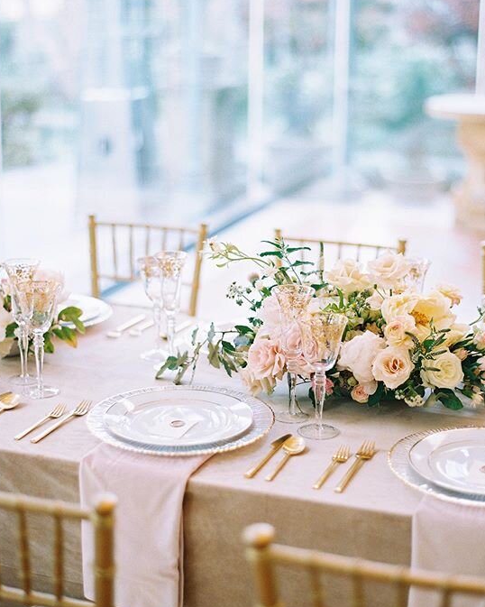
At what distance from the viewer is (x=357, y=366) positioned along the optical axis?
1783mm

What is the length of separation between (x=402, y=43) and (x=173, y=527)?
6.62m

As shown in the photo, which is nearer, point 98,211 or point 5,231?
point 5,231

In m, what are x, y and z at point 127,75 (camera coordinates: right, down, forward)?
(-0.60, -1.20, 5.12)

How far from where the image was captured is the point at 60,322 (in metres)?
2.32

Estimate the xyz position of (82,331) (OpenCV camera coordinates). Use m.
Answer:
(-0.35, 0.06, 2.16)

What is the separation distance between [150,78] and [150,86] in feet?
0.13

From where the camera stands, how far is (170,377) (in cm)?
205

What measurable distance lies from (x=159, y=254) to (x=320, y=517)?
822mm

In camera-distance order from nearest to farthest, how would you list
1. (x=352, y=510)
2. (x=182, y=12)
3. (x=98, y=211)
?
(x=352, y=510)
(x=98, y=211)
(x=182, y=12)

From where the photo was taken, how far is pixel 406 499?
1.51 meters

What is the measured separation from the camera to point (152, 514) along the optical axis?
1.59 m

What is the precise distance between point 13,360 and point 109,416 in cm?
48

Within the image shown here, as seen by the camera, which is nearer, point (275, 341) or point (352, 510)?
point (352, 510)

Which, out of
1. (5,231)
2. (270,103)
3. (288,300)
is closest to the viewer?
(288,300)

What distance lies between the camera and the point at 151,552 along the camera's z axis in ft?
5.22

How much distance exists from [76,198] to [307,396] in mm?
3007

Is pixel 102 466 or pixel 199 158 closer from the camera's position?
pixel 102 466

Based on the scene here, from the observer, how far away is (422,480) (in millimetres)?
1538

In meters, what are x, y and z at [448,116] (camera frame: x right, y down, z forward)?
(1.39, -1.26, 6.56)

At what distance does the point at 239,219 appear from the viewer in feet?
22.4

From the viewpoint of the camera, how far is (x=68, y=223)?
4.69 m

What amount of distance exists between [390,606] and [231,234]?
16.6 ft
